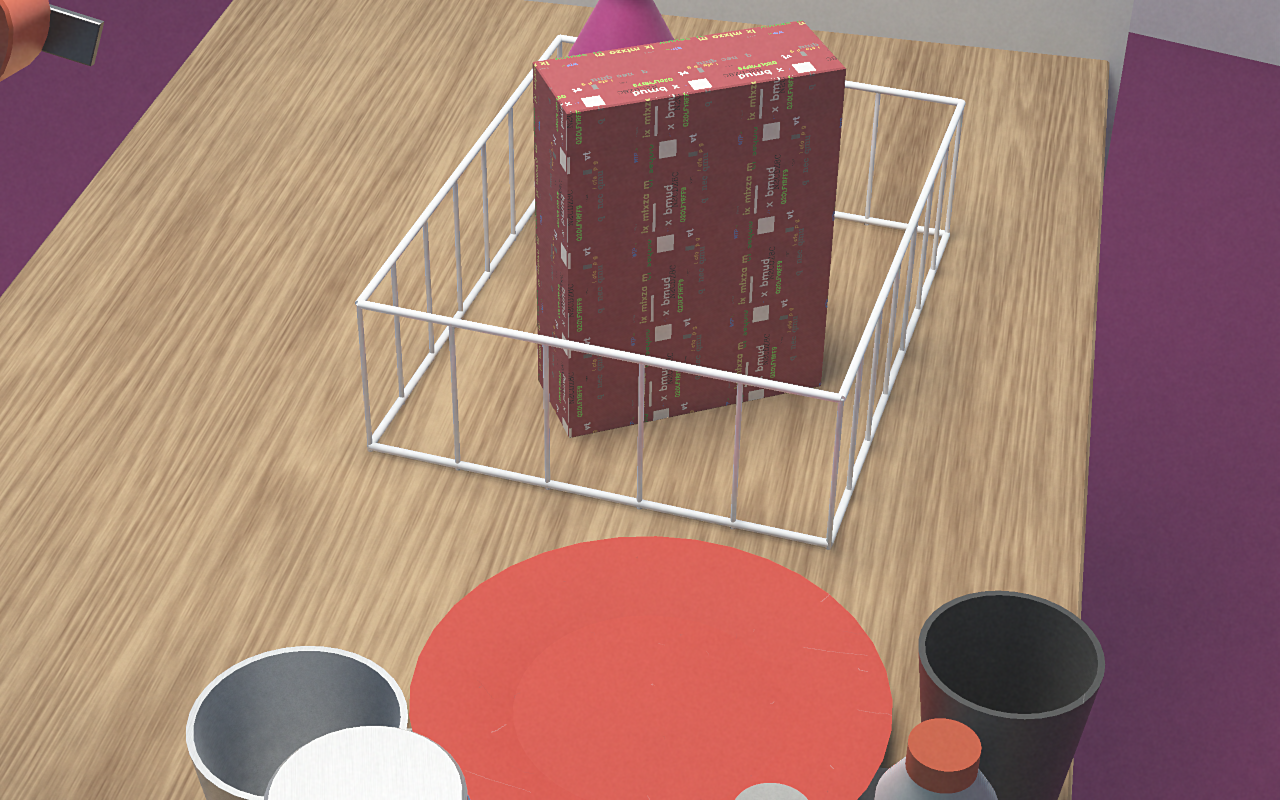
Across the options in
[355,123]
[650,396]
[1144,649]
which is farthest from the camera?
[1144,649]

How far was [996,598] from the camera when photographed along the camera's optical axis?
0.967 m

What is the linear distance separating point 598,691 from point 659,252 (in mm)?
252

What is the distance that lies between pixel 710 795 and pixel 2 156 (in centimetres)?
244.0

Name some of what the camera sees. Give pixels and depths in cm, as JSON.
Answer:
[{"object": "plate", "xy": [652, 678], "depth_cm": 106.2}]

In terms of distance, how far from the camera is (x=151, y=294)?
1334 millimetres

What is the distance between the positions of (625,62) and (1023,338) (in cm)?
32.6

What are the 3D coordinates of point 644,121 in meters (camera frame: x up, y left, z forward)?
(0.144, -0.002, 1.116)

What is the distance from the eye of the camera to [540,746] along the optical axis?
3.361ft

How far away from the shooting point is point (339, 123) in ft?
4.945

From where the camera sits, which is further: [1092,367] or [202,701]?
[1092,367]

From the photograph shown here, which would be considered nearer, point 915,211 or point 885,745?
point 885,745

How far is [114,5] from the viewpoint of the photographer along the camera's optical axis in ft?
11.710

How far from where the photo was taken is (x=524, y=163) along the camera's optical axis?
1.467 meters

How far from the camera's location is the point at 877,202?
1.433m

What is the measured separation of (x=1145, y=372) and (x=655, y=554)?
177.9cm

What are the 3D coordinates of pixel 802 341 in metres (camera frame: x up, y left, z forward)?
(0.034, -0.094, 1.240)

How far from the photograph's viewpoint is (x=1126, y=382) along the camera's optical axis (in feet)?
9.053
